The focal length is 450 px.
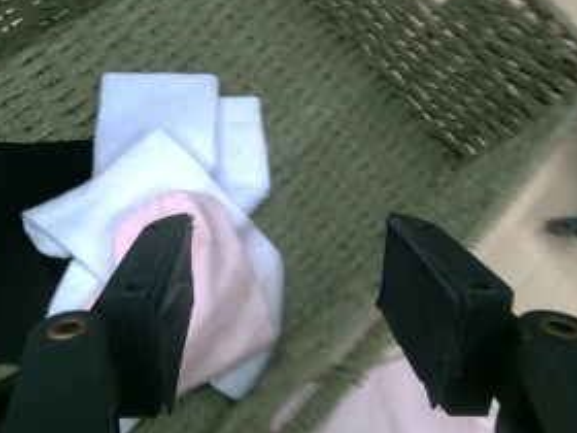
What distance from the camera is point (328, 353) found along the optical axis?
193 mm

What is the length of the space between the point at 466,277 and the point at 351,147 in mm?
236

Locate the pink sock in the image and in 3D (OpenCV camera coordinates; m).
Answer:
[221, 283], at (-0.033, 0.033, 0.217)

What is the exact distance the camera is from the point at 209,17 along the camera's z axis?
300 mm

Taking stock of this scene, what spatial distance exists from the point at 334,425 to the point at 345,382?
0.433ft

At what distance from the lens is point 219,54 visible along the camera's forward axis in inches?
11.66

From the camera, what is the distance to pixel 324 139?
0.997 feet

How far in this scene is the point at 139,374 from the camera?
71mm

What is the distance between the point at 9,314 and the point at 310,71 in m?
0.24

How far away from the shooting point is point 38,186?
0.767 ft

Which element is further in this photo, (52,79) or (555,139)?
(52,79)

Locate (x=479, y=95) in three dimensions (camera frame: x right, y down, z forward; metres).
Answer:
(0.116, -0.074, 0.286)

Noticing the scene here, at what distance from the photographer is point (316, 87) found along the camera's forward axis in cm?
31.2

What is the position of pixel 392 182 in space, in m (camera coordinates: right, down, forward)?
(0.069, -0.023, 0.311)

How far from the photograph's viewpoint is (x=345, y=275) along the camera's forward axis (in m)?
0.28

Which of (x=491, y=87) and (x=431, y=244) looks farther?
(x=491, y=87)

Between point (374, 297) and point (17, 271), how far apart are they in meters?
0.18

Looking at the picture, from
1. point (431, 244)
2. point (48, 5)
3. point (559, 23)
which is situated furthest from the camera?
point (48, 5)
